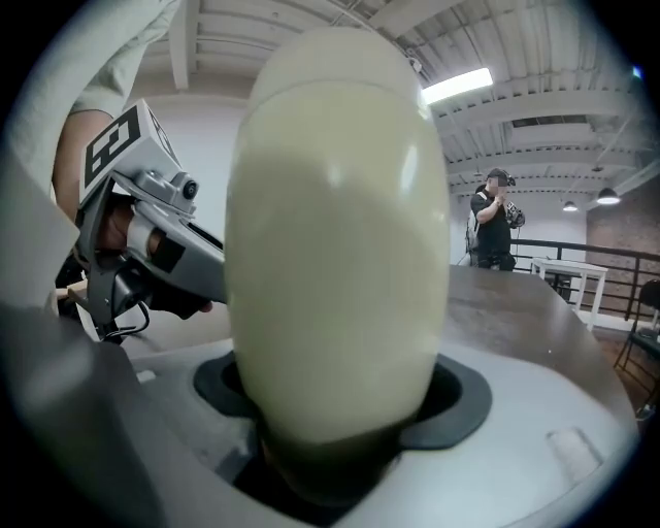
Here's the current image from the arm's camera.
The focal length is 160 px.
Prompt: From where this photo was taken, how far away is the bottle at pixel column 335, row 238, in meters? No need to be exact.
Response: Roughly 0.04 m.

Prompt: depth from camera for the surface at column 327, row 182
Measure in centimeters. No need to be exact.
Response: Roughly 4 cm.

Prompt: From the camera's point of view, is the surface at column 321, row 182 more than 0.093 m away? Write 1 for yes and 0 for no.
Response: 0

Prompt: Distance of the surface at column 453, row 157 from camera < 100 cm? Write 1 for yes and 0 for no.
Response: 0

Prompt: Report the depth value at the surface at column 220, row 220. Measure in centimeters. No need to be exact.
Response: Roughly 129 cm.

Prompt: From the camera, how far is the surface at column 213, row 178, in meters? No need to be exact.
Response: Roughly 1.19 m.

